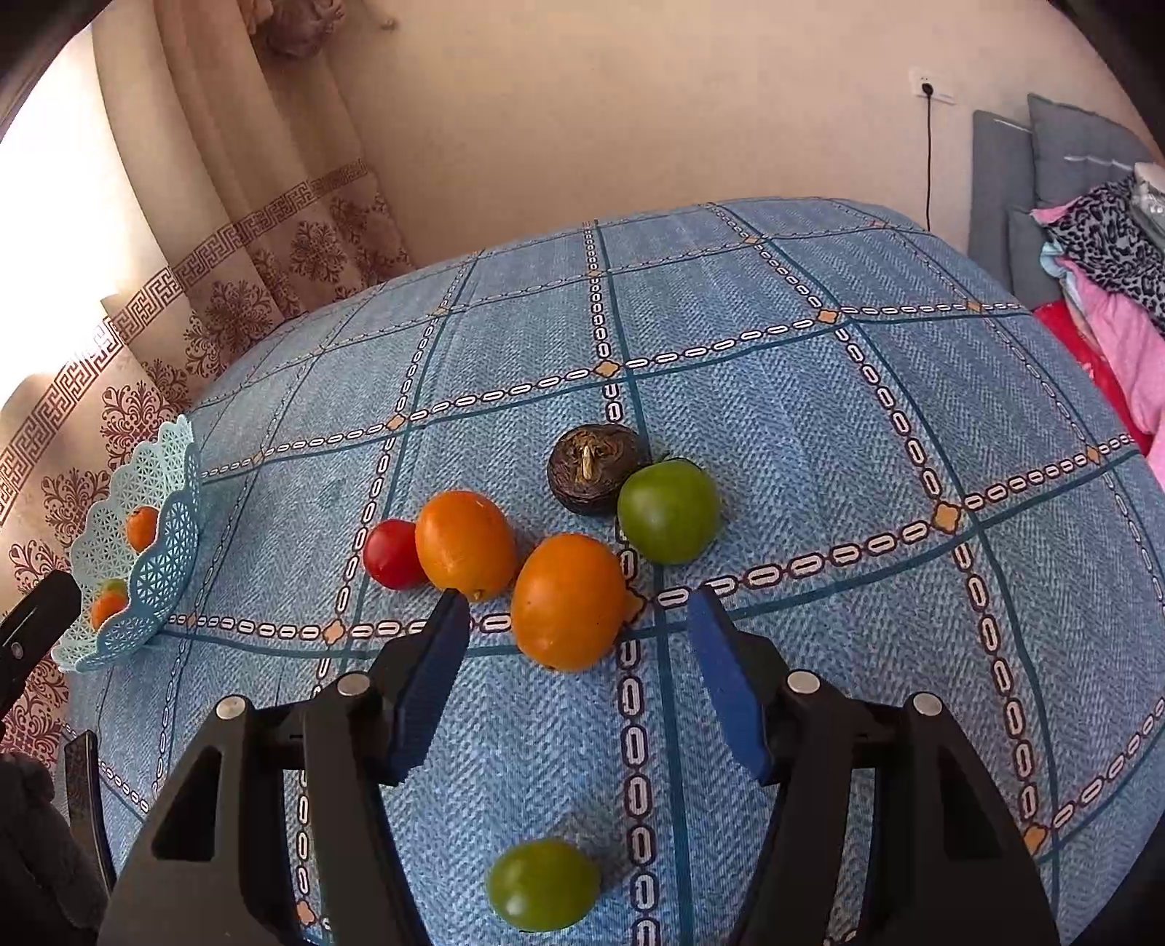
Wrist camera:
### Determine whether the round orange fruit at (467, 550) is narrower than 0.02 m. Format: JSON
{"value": false}

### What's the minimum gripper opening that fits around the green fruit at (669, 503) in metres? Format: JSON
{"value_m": 0.033}

